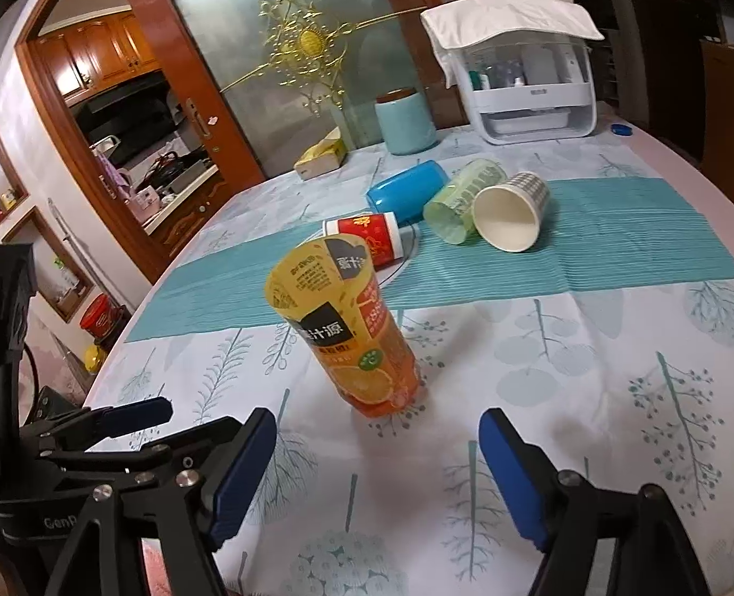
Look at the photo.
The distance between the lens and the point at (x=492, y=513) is 15.3 centimeters.
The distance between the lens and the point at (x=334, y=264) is 20.7 centimeters.
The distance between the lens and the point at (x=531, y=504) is 6.5 centimeters.
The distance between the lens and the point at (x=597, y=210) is 31.1 centimeters.
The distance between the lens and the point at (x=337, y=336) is 17.2 centimeters.
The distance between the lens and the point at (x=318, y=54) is 63.2 centimeters.
